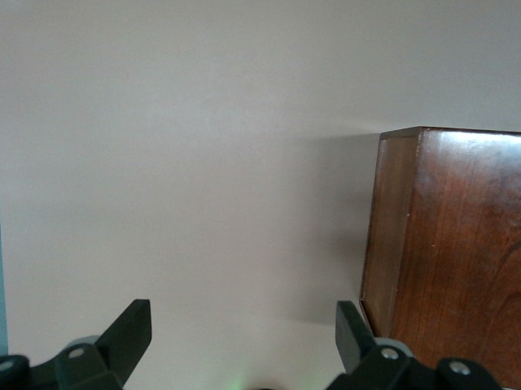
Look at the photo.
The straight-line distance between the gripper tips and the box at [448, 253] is 352 millimeters.
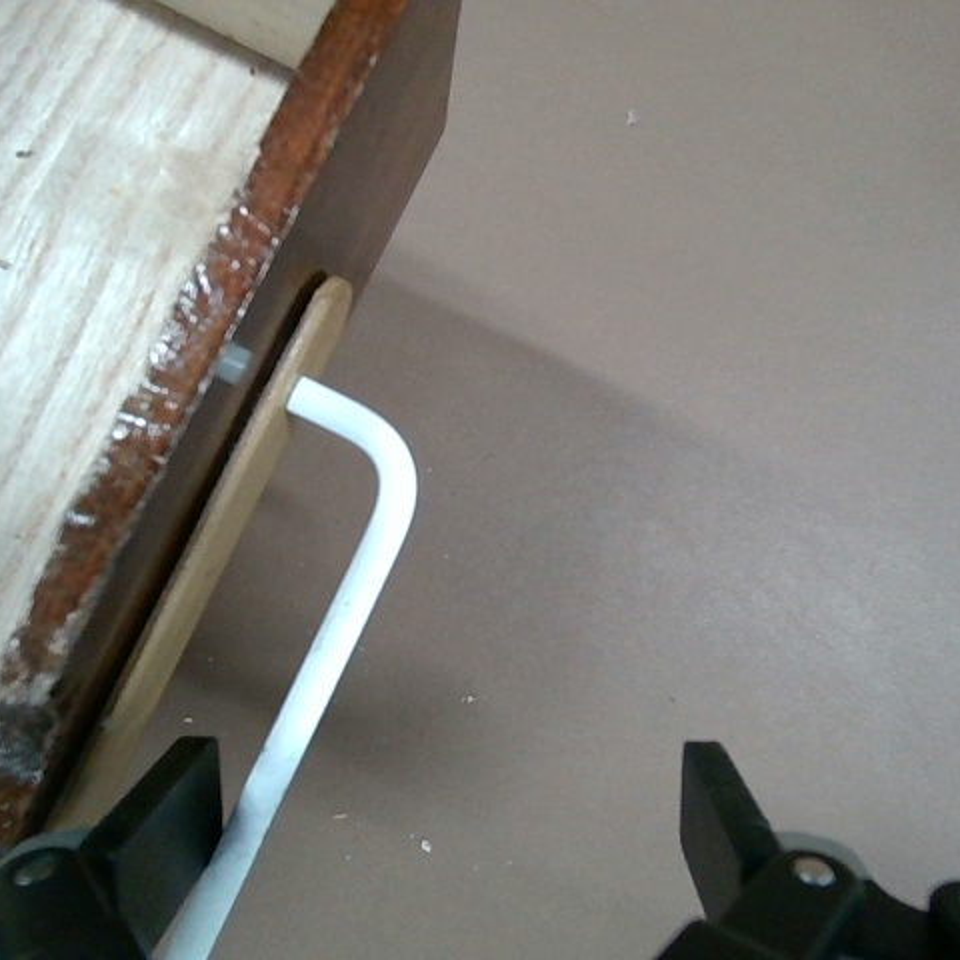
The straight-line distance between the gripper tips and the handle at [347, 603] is 50 millimeters.
